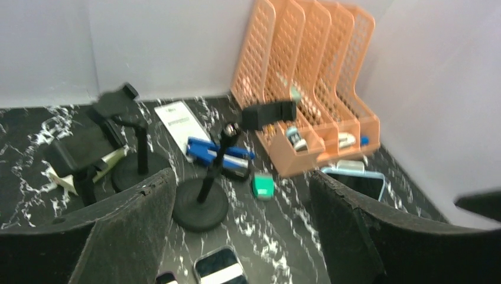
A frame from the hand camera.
### A gripper heading camera-right to come level with the dark rectangular phone at (74, 151) halts here. Which error is this, overshot or stopped short?
overshot

### Without any mirroring error, which side of the gripper does the dark rectangular phone at (74, 151) show up on in the camera image, left or right?
left

### The black round-based phone stand at (88, 183) should sit in the middle of the final image. Adding canvas is not allowed, only trimming: which side, right or left?
right

